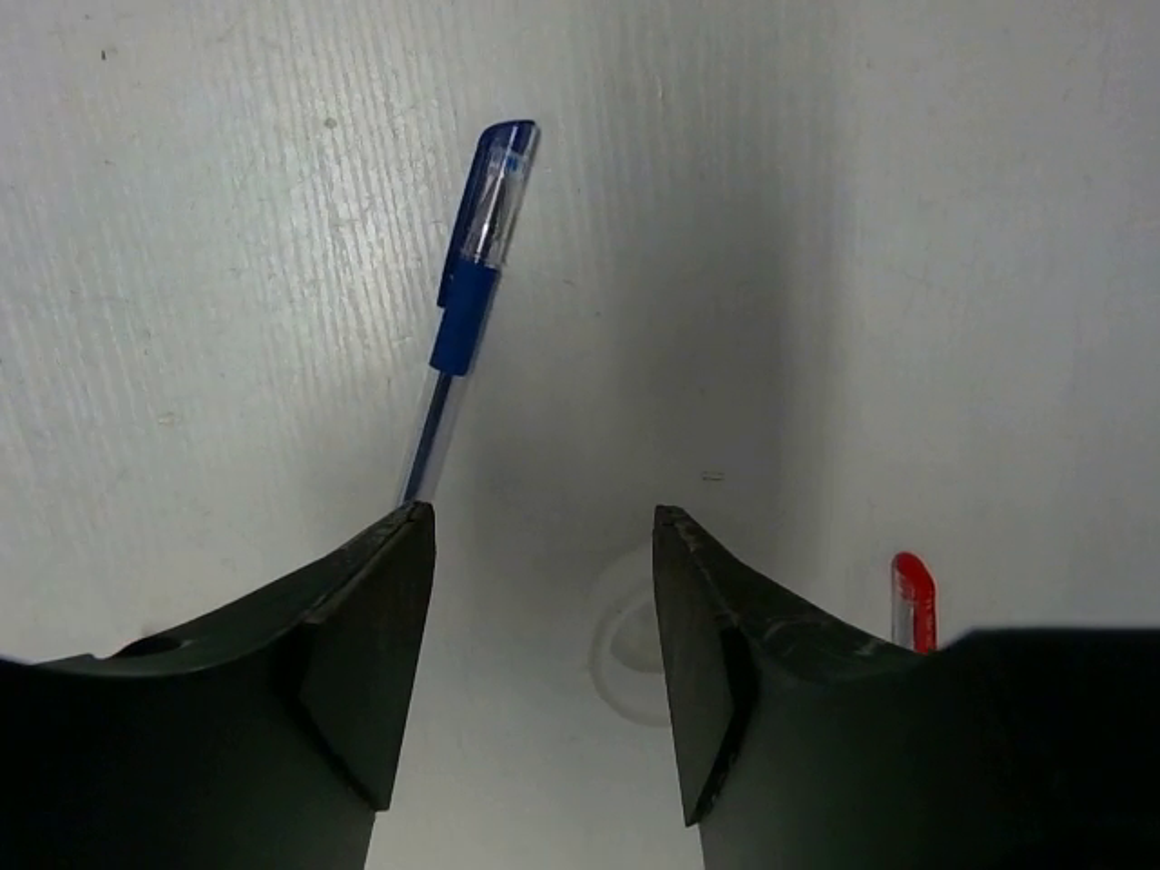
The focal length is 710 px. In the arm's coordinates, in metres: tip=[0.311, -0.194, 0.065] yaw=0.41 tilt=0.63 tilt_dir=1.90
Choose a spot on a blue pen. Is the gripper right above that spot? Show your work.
Blue pen: at (477, 249)
Spot straight below the gripper: (537, 452)
Error right in the picture: about -0.015 m
Error up in the picture: about 0.056 m
Picture right, in the arm's axes = (cos(yaw), sin(yaw)) = (cos(0.41), sin(0.41)) = (0.917, 0.399)
Picture up, in the arm's axes = (-sin(yaw), cos(yaw)) = (-0.399, 0.917)
Move = error right * picture right + error up * picture up = -0.015 * (0.917, 0.399) + 0.056 * (-0.399, 0.917) = (-0.036, 0.045) m
New position = tip + move = (0.311, -0.194) + (-0.036, 0.045) = (0.275, -0.149) m
Distance to move = sqrt((-0.036)^2 + 0.045^2) = 0.058 m
Lined up (within 0.02 m)? 0.058 >= 0.02, so no
